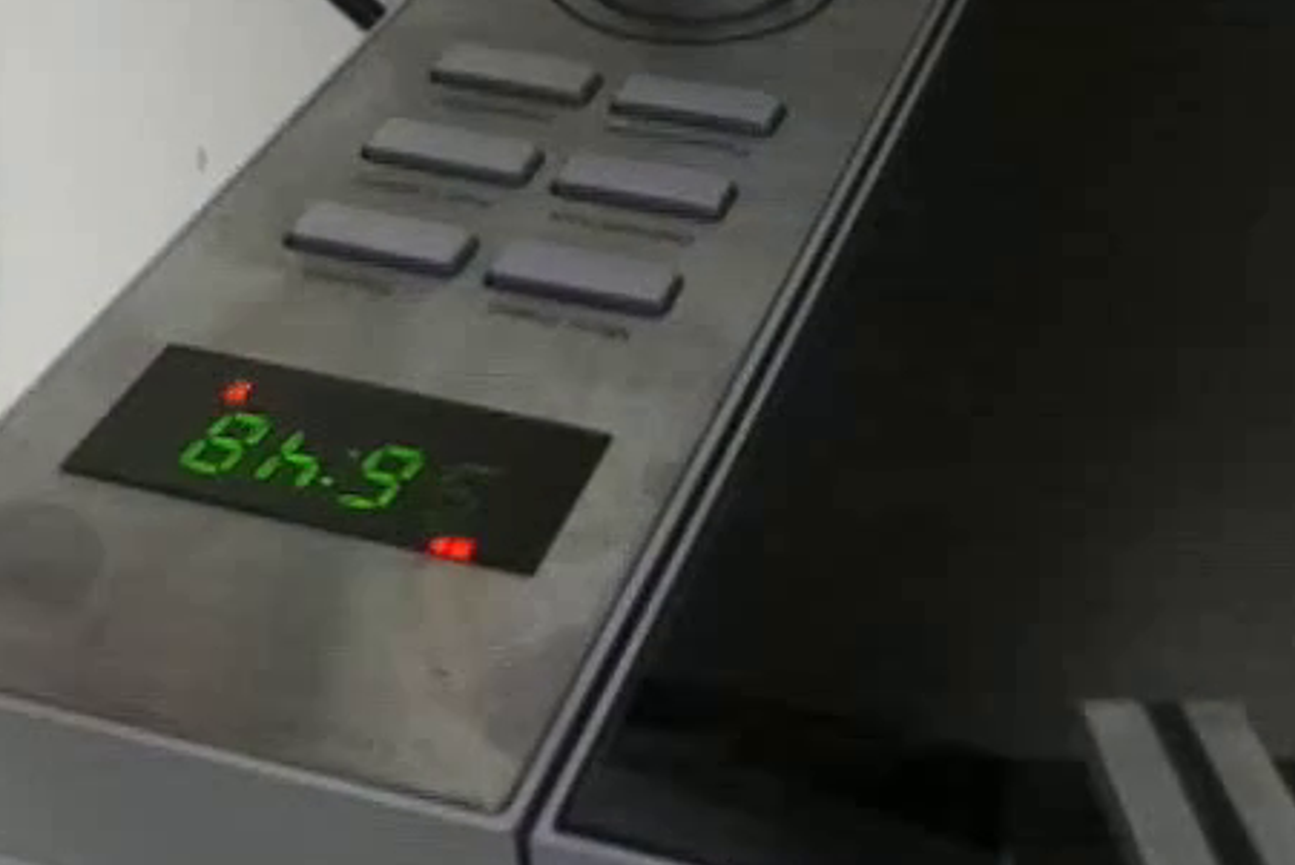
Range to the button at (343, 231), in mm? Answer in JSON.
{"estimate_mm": 246}
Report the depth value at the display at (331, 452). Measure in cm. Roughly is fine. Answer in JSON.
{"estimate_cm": 22}
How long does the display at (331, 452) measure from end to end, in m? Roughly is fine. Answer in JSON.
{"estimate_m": 0.05}
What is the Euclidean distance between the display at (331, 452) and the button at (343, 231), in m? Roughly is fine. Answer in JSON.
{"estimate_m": 0.04}
